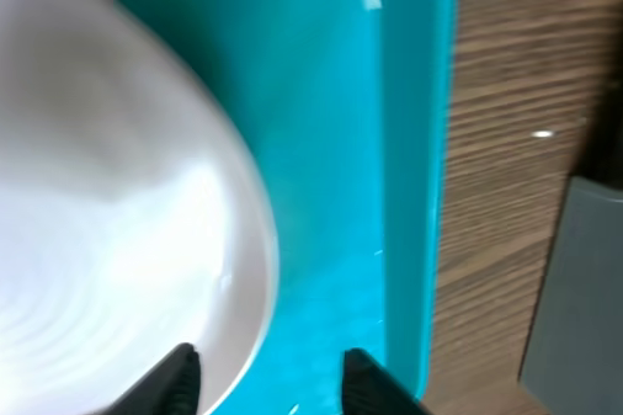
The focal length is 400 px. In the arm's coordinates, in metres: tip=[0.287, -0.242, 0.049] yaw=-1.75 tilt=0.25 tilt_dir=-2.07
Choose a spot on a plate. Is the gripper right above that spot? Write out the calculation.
Plate: pixel (78, 253)
Where the gripper would land: (236, 251)
Offset right in the picture ≈ -0.050 m
Offset up in the picture ≈ 0.004 m
Picture right, in the arm's axes = (cos(yaw), sin(yaw)) = (cos(-1.75), sin(-1.75)) = (-0.178, -0.984)
Picture up, in the arm's axes = (-sin(yaw), cos(yaw)) = (0.984, -0.178)
Move = offset right × picture right + offset up × picture up = -0.050 × (-0.178, -0.984) + 0.004 × (0.984, -0.178) = (0.013, 0.048) m
Goal = tip + move = (0.287, -0.242) + (0.013, 0.048) = (0.300, -0.194) m
Length of the move = √(0.013² + 0.048²) = 0.050 m
Lined up (within 0.02 m)? 0.050 ≥ 0.02, so no
